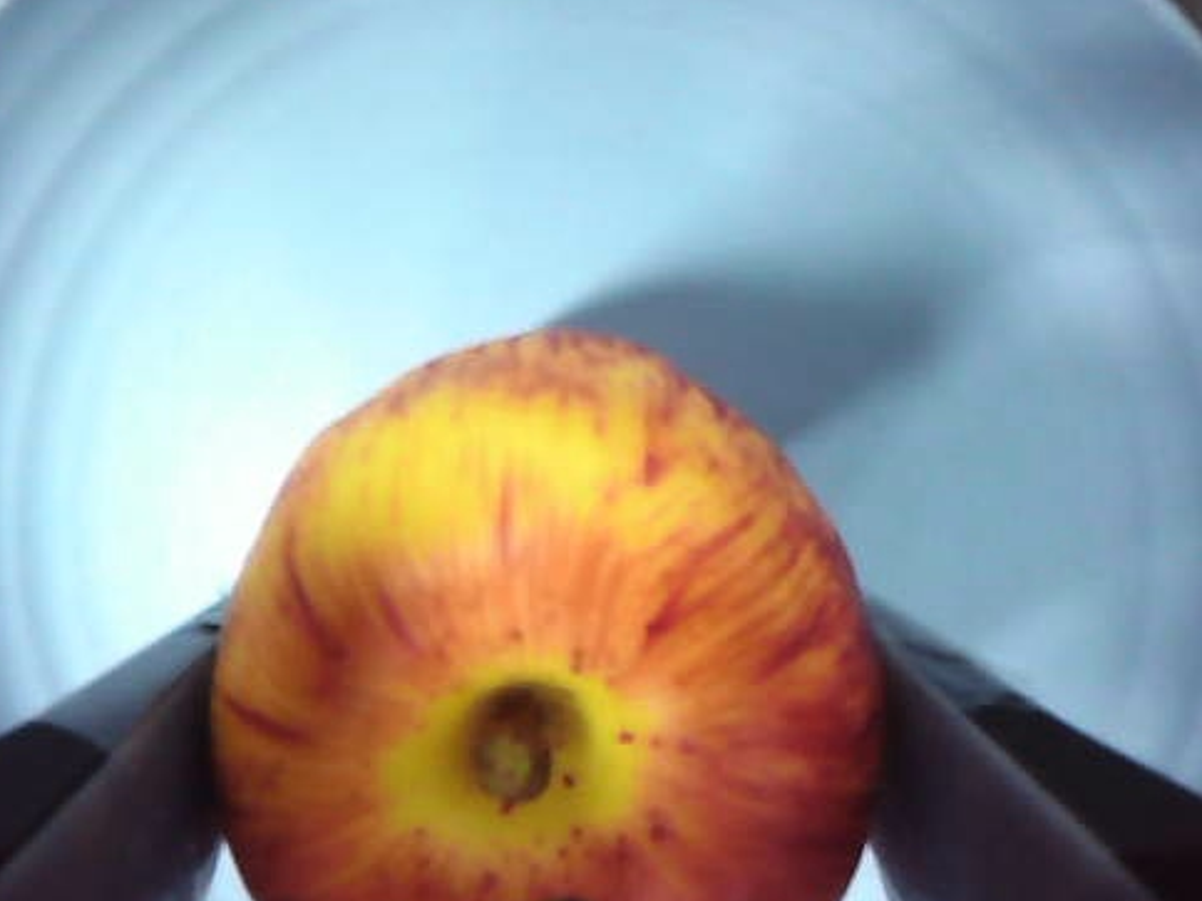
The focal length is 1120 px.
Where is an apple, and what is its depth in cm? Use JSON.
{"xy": [547, 654], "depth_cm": 9.1}
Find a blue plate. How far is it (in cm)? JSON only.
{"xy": [768, 95], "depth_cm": 15.0}
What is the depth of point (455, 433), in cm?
9.5
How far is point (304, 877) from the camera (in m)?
0.096
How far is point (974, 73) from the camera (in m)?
0.144
